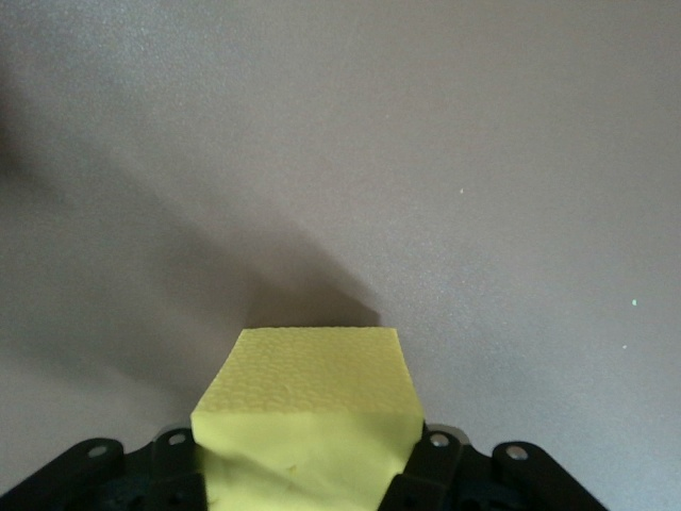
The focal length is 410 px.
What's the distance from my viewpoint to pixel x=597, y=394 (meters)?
0.196 m

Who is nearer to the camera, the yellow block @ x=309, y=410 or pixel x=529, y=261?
the yellow block @ x=309, y=410

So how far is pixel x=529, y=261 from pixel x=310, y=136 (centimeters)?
10.5 cm

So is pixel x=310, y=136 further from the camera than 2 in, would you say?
yes

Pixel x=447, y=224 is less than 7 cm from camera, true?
no

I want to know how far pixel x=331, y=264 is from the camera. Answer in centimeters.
16.1 cm

